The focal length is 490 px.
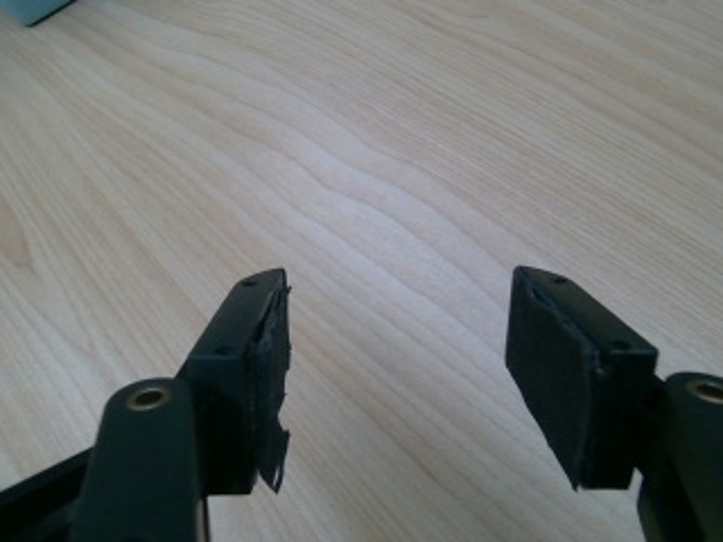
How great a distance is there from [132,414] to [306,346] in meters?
0.105

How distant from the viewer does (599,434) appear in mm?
73

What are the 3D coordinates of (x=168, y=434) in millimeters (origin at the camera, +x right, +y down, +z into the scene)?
(-24, 20, 60)

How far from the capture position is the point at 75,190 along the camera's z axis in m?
0.206

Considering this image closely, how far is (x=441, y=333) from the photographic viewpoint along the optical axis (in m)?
0.168

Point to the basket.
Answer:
(32, 7)

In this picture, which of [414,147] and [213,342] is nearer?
[213,342]

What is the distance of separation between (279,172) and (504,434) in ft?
0.434

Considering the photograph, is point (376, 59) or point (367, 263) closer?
point (367, 263)

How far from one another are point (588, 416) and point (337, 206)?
138mm

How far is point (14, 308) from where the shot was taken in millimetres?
182

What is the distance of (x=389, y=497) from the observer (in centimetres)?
14.5

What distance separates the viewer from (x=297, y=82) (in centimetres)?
23.0

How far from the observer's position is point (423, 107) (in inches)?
8.60

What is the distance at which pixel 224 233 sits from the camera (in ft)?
0.630

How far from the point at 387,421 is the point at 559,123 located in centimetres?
14.6

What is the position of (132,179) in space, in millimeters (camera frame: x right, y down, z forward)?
(-98, -39, 208)

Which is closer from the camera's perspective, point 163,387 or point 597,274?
point 163,387
